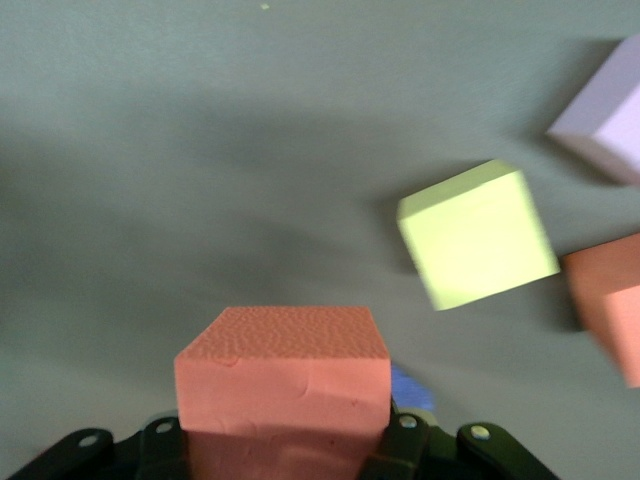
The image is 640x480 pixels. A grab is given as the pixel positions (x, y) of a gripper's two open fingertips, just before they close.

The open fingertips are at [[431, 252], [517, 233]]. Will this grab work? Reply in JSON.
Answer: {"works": false, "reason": "too_narrow"}

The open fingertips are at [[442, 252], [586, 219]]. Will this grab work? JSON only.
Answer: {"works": false, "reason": "finger_hits_object"}

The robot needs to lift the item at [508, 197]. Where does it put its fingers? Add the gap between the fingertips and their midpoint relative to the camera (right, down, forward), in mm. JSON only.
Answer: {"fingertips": [[402, 255], [541, 202]], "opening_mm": 86, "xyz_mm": [89, -7, 234]}

